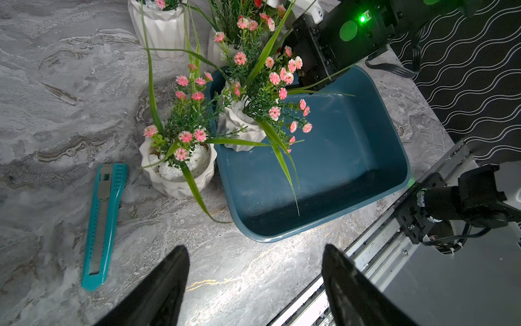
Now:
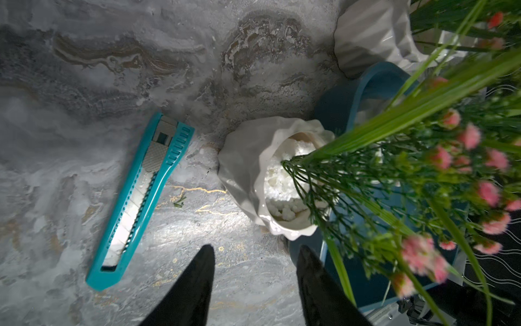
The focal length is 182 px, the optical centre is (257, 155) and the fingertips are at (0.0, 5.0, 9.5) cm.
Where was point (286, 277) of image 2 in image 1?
[252, 245]
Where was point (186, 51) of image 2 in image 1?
[111, 127]
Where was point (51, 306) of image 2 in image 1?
[65, 314]
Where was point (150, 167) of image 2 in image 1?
[103, 197]
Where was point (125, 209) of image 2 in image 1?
[96, 229]
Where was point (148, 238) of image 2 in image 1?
[120, 247]
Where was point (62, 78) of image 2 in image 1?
[45, 171]
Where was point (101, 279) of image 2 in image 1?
[90, 282]
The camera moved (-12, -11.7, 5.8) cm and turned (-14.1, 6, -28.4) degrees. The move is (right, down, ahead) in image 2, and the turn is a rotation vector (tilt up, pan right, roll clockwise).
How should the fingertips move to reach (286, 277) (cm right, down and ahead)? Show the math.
Same point in image 1: (252, 245)
Lens distortion: small
Without the rotation = (252, 245) rotated by (14.1, -6, 28.4) degrees = (205, 181)
Disparity in y = 181 - 277 = -96 px
Pixels from centre = 181 - 155 = 26 px
Depth = (focal length * move down - pixels from centre * move ahead) / disparity = (182 * (-11.7) - 26 * 5.8) / (-96) = (-2129.4 - 150.8) / (-96) = -2280.2 / (-96) = 23.8 cm
Right of the camera: about 3.8 cm
Down from the camera: about 14.9 cm
Offset = (right, down, depth) - fingertips = (3.8, 14.9, 23.8) - (0.0, 5.0, 9.5) = (3.8, 9.9, 14.3) cm
Between the fingers? no
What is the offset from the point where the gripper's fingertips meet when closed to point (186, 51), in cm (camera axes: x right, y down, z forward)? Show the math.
Same point in image 1: (111, 127)
Lens distortion: small
Without the rotation = (111, 127) rotated by (14.1, -6, 28.4) degrees = (106, -16)
Disparity in x = 106 - 186 = -80 px
Pixels from centre = 106 - 257 = -151 px
Depth = (focal length * move right - pixels from centre * move ahead) / disparity = (182 * (-12) - (-151) * 5.8) / (-80) = (-2184 - (-875.8)) / (-80) = -1308.2 / (-80) = 16.4 cm
Right of the camera: about -6.4 cm
Down from the camera: about -8.7 cm
Offset = (right, down, depth) - fingertips = (-6.4, -8.7, 16.4) - (0.0, 5.0, 9.5) = (-6.4, -13.7, 6.9) cm
Between the fingers? no
